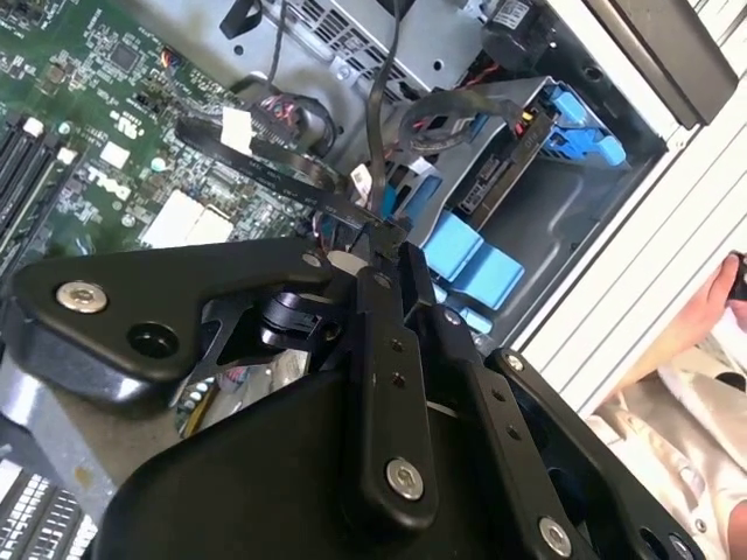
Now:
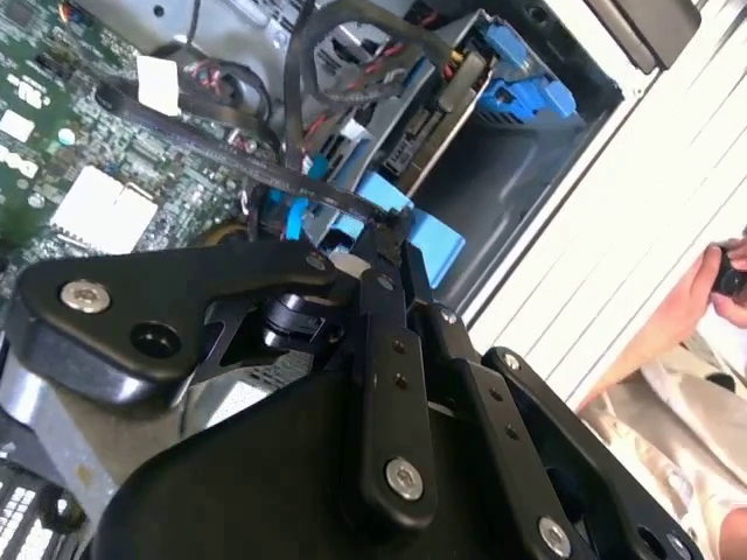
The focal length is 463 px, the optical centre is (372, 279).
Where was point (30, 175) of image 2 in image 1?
[124, 198]
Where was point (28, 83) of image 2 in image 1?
[127, 118]
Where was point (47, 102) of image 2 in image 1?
[141, 133]
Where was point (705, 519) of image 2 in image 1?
[715, 512]
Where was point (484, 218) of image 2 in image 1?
[536, 245]
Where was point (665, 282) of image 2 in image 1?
[685, 290]
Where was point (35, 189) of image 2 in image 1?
[127, 210]
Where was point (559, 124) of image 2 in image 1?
[607, 166]
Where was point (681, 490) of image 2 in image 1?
[692, 484]
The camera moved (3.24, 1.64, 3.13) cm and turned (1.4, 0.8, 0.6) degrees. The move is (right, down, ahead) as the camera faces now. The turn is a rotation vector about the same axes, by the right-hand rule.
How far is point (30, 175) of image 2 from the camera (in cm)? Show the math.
In image 1: (124, 198)
Lens distortion: small
With the camera's turn undone = (124, 198) rotated by (-1.4, -0.8, -0.6) degrees = (116, 212)
Disparity in x = 116 − 30 = 86 px
Pixels from centre = 116 − 372 = -256 px
Depth = (focal length × move right − pixels from centre × move ahead) ÷ disparity = (463 × 3.24 − (-256) × 3.13) ÷ 86 = (1500.12 − (-801.28)) ÷ 86 = 2301.4 ÷ 86 = 26.8 cm
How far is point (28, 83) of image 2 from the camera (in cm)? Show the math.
In image 1: (127, 118)
Lens distortion: small
With the camera's turn undone = (127, 118) rotated by (-1.4, -0.8, -0.6) degrees = (119, 132)
Disparity in x = 119 − 28 = 91 px
Pixels from centre = 119 − 372 = -253 px
Depth = (focal length × move right − pixels from centre × move ahead) ÷ disparity = (463 × 3.24 − (-253) × 3.13) ÷ 91 = (1500.12 − (-791.89)) ÷ 91 = 2292.01 ÷ 91 = 25.2 cm
